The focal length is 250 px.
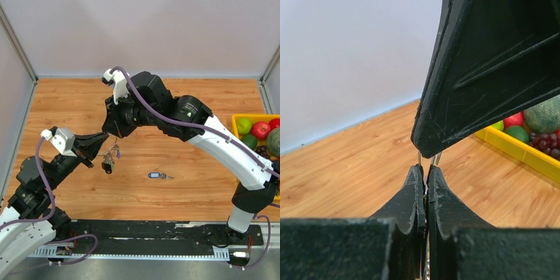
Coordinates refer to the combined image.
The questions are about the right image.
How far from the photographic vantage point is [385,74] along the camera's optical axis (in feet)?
2.735

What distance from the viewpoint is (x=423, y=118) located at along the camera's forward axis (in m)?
0.118

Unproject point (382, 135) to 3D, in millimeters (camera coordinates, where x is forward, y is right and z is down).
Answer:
(770, -114, -15)

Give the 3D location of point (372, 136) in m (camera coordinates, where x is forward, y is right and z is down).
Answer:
(0.761, -0.140, -0.009)

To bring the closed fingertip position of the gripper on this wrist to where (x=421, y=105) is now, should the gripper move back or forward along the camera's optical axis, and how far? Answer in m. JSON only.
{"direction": "back", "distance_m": 0.026}

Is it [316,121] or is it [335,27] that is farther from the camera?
[316,121]

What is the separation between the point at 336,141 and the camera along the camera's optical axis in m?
0.737

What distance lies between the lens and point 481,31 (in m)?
0.107

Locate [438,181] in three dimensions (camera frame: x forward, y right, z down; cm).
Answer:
(11.6, 0.9, 1.9)

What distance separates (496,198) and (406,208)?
1.773 feet

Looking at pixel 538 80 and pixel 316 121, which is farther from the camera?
pixel 316 121

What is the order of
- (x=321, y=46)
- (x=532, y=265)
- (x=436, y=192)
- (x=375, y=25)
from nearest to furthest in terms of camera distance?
(x=532, y=265) < (x=436, y=192) < (x=321, y=46) < (x=375, y=25)

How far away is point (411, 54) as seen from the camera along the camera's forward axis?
0.872m

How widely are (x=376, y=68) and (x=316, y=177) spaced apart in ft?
1.248

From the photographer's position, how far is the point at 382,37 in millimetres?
767

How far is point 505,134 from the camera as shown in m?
0.683

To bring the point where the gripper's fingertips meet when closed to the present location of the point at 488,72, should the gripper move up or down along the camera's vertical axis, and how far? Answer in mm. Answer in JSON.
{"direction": "up", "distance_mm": 49}

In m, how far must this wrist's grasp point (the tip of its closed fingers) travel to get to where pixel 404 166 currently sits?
0.515

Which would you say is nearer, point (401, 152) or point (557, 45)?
point (557, 45)

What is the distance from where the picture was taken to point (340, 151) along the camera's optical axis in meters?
0.698

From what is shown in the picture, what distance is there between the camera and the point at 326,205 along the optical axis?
552mm

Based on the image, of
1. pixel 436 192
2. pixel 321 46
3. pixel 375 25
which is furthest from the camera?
pixel 375 25

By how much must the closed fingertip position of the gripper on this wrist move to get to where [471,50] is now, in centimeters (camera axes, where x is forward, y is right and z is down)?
(-4.0, 1.9, -5.8)

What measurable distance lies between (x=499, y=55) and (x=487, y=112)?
0.026 meters

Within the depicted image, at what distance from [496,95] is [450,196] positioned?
53mm

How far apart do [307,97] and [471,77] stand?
0.666m

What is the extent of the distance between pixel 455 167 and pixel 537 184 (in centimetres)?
21.0
